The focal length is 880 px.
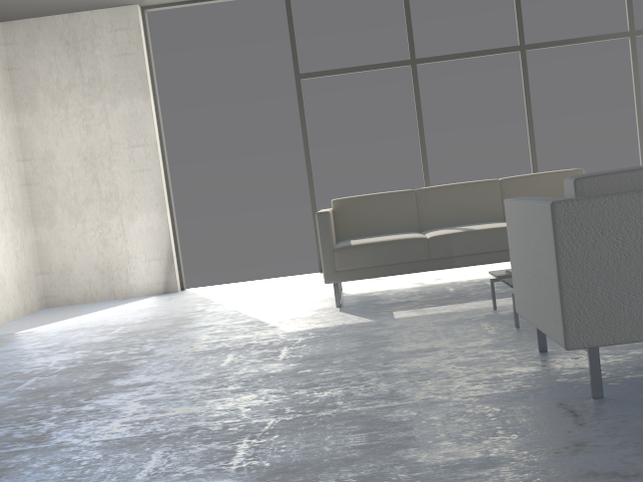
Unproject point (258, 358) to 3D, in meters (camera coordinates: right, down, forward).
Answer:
(-0.29, 0.53, 3.99)

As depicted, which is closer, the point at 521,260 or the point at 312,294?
the point at 521,260

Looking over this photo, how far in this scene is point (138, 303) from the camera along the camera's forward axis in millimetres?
7264

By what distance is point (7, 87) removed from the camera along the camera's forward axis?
7703 millimetres

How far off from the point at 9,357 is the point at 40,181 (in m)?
3.07

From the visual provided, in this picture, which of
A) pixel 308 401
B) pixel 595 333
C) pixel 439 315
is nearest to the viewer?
pixel 595 333

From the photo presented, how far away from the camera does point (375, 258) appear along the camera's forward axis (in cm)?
534

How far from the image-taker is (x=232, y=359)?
13.3 ft

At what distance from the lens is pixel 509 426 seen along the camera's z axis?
2.40m

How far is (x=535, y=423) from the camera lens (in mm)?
2398

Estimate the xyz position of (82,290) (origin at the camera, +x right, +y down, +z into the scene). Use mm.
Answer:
(-2116, 439, 7849)

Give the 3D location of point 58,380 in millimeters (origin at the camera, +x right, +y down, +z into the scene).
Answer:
(-1209, 643, 4060)

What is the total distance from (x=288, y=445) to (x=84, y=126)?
5.84 metres

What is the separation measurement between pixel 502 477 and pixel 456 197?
4.02 meters

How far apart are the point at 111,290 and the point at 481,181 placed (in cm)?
360

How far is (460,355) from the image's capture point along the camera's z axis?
11.4 feet

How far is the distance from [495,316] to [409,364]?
3.42ft

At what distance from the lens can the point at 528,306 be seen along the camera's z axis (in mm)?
3064

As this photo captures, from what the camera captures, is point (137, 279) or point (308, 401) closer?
point (308, 401)

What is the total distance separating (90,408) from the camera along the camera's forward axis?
335cm

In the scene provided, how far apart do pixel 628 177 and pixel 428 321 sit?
1.96m

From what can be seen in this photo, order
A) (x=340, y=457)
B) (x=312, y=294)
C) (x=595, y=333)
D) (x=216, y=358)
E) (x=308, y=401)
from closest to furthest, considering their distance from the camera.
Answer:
(x=340, y=457), (x=595, y=333), (x=308, y=401), (x=216, y=358), (x=312, y=294)

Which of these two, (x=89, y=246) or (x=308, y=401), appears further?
(x=89, y=246)
